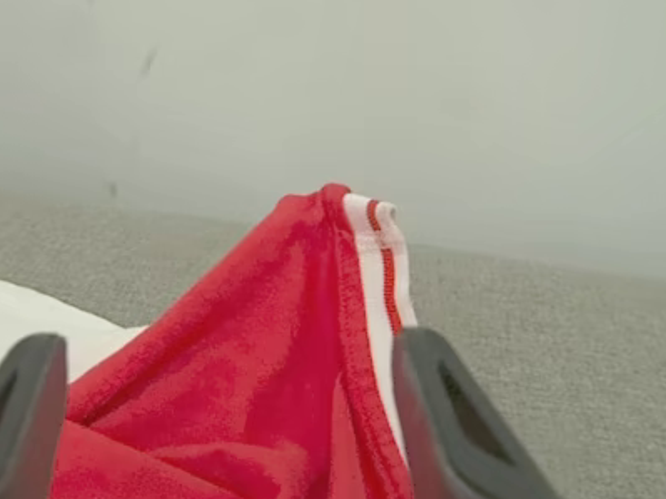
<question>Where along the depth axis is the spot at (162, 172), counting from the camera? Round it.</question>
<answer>Around 53 cm.</answer>
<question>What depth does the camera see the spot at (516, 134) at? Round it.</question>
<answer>The camera is 49 cm from the spot at (516, 134).</answer>
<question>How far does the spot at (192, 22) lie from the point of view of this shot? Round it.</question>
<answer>Roughly 48 cm from the viewpoint.</answer>
